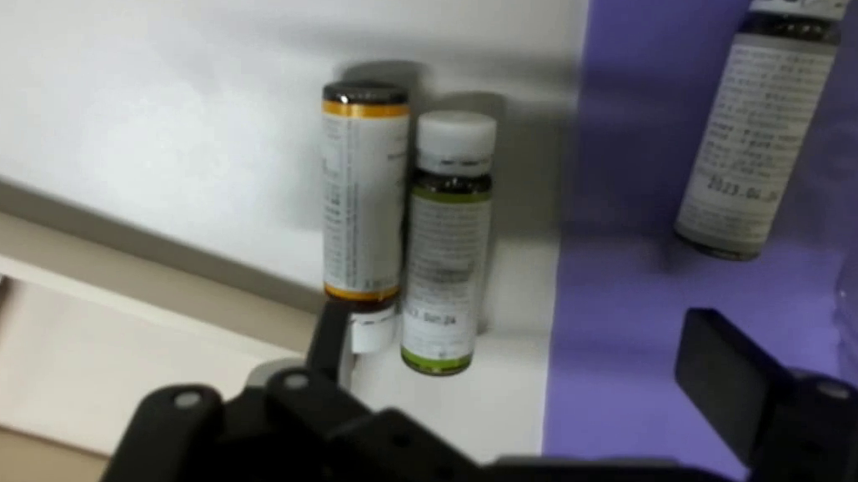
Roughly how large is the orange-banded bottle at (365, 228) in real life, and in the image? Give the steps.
Real size ≈ 8.4 cm
Opposite edges: (365, 81), (365, 353)
Size in pixels = 353 - 81 = 272 px
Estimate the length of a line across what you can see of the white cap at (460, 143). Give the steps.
Real size ≈ 2.1 cm
Opposite edges: (417, 141), (495, 145)
Size in pixels = √((495 - 417)² + (145 - 141)²) = 78 px
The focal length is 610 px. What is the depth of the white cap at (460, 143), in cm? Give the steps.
Distance from the camera = focal length · real size / size in pixels = 610 · 2.1 / 78 = 16.4 cm
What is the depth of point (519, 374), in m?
0.22
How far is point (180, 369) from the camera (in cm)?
21.4
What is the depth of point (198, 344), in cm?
21.0
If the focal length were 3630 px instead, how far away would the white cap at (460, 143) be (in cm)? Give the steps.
Distance from the camera = focal length · real size / size in pixels = 3630 · 2.1 / 78 = 97.7 cm
